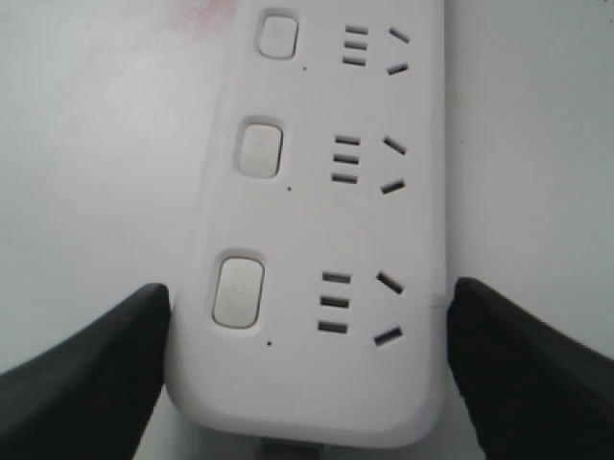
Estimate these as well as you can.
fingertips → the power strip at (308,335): 0.5 inches
